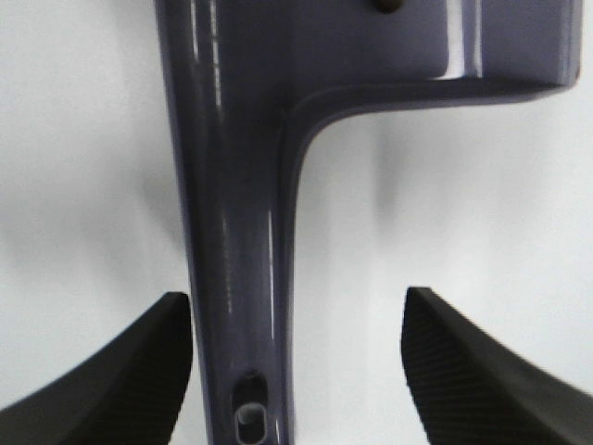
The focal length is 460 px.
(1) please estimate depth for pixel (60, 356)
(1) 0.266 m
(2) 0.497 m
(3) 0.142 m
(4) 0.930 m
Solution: 3
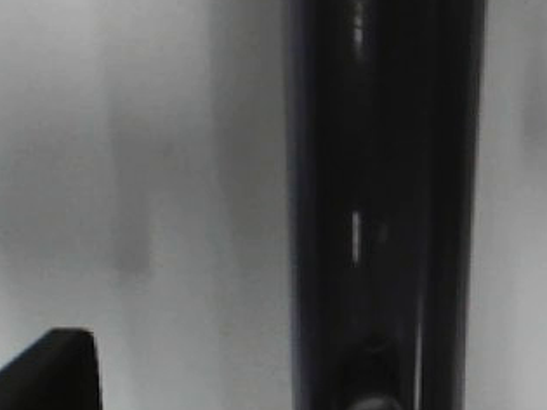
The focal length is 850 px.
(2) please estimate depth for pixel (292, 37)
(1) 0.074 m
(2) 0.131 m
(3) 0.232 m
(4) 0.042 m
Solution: 2
